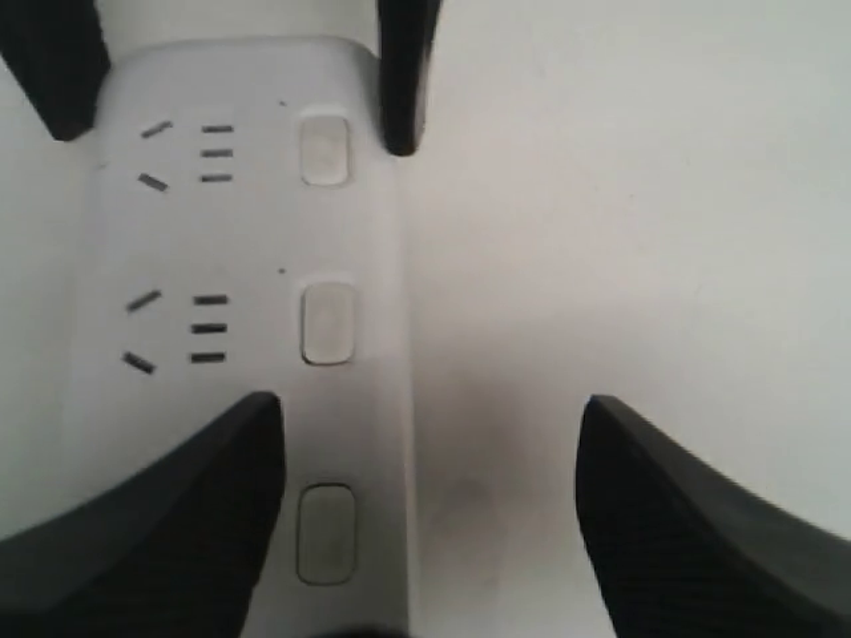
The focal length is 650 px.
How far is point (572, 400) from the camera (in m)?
0.16
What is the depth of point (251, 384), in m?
0.14
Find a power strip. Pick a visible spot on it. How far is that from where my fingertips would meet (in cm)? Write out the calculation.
Where the fingertips would meet: pixel (432, 475), depth ≈ 12.0 cm
Power strip: pixel (241, 269), depth ≈ 14.7 cm
Forward = object depth − fingertip depth = 14.7 − 12.0 = 2.7 cm
Right of the fingertips ≈ -4.3 cm
Down from the fingertips ≈ -3.9 cm
Distance = √(forward² + right² + down²) = √(2.7² + (-4.3)² + (-3.9)²) = 6.4 cm
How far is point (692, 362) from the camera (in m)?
0.17
